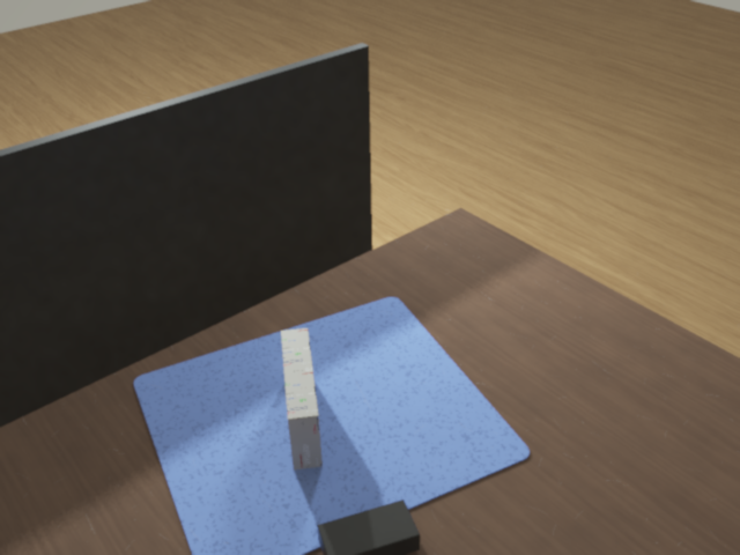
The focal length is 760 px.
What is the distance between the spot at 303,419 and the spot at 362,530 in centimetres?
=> 13.5
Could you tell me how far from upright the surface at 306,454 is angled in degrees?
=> 0
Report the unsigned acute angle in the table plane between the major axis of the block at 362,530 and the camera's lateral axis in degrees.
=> 19
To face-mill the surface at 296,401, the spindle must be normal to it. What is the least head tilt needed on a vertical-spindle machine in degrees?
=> 0
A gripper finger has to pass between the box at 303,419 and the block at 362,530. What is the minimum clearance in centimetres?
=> 9.5
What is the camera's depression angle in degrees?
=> 36
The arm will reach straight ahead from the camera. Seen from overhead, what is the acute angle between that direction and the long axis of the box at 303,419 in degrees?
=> 7
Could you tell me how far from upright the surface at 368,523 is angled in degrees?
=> 90
